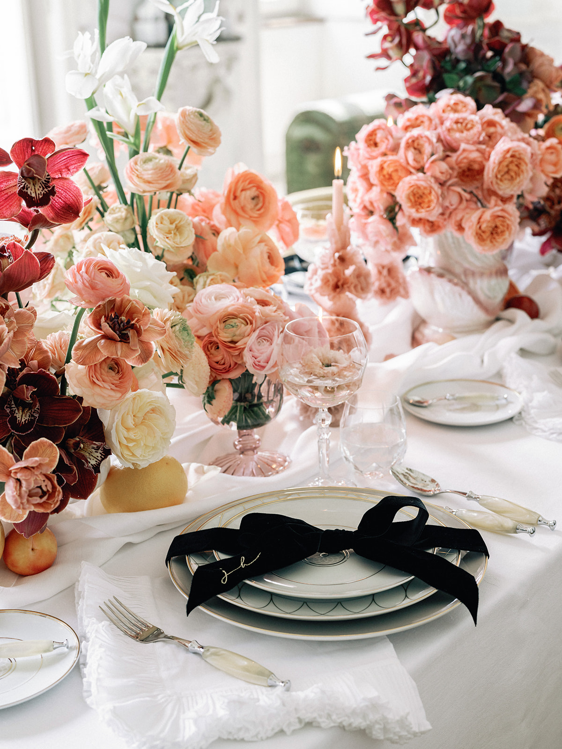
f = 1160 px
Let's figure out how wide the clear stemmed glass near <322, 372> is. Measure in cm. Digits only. 9.3
